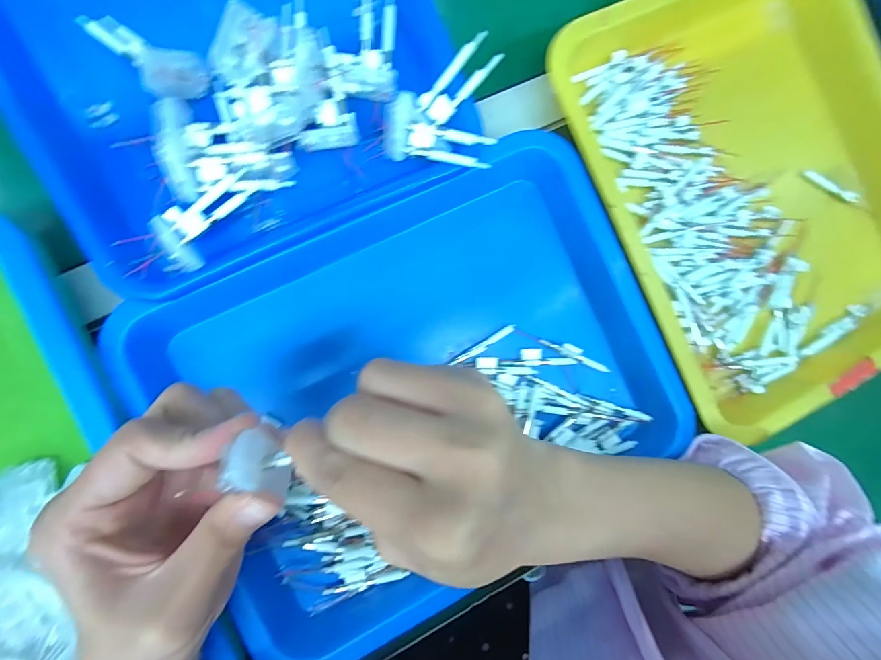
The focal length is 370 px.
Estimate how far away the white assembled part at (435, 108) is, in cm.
23.5
